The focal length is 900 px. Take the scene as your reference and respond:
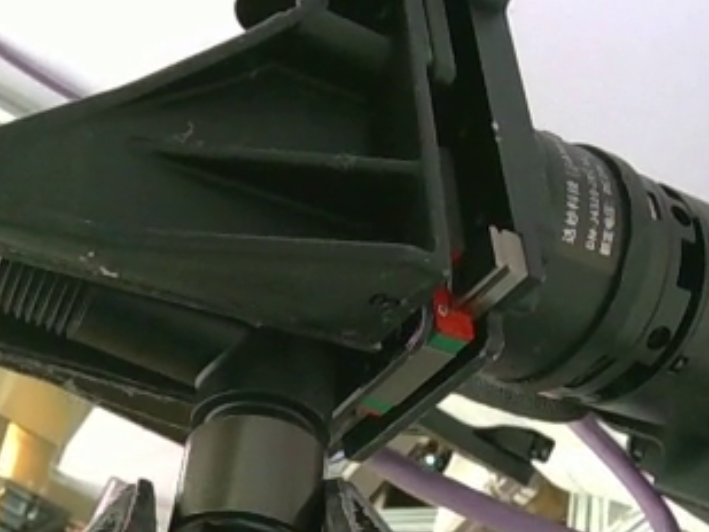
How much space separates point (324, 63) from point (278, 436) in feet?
0.248

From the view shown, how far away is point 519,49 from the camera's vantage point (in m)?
0.619

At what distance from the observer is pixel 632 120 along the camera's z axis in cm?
62.6

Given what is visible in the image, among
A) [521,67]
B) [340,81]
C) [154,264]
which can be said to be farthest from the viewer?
[521,67]

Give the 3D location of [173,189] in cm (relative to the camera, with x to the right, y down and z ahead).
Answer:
(-2.9, -1.2, 14.5)

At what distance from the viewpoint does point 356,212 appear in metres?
0.154

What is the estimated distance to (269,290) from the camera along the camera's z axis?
0.453ft

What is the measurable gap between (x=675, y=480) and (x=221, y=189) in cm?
16.9

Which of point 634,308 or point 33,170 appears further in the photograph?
point 634,308

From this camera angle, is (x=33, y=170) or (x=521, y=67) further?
(x=521, y=67)

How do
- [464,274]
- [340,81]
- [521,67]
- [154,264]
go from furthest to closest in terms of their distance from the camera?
1. [521,67]
2. [340,81]
3. [464,274]
4. [154,264]

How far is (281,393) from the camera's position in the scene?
14.1 cm

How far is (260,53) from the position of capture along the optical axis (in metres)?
0.170

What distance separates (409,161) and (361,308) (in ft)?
0.088

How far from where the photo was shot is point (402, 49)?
17.5 centimetres

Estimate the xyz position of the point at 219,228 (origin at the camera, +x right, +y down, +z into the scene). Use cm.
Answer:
(-2.2, -0.6, 14.3)

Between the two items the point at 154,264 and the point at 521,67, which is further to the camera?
the point at 521,67

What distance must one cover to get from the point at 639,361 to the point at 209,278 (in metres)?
0.112

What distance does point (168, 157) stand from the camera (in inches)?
5.80

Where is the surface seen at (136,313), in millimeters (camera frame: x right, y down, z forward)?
(-35, 8, 143)

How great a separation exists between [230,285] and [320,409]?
0.99 inches

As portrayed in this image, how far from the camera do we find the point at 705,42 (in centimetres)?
59.1

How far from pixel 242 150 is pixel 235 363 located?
0.035m
